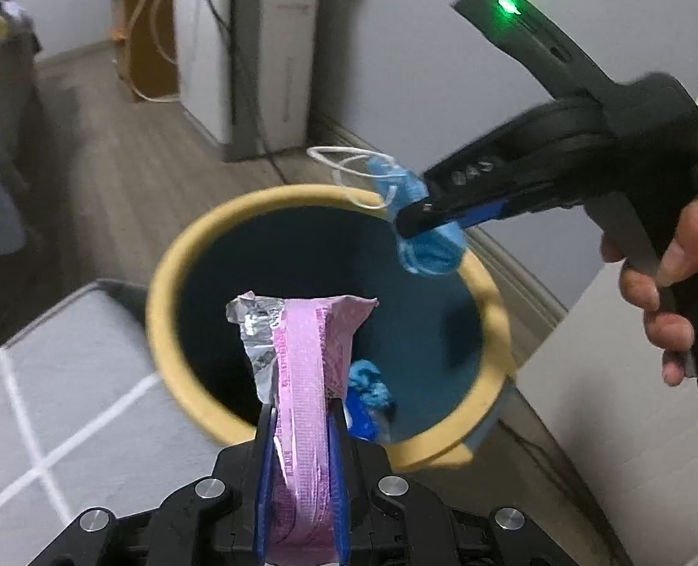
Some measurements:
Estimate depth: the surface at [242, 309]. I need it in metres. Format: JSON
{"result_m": 0.154}
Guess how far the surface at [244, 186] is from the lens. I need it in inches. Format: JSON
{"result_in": 31.4}
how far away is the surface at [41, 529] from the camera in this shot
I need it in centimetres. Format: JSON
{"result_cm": 13.7}
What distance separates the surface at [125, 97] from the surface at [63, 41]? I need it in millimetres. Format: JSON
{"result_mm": 1652}
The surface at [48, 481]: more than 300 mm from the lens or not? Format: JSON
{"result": false}
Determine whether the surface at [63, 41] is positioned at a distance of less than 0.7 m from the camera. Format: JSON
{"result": false}
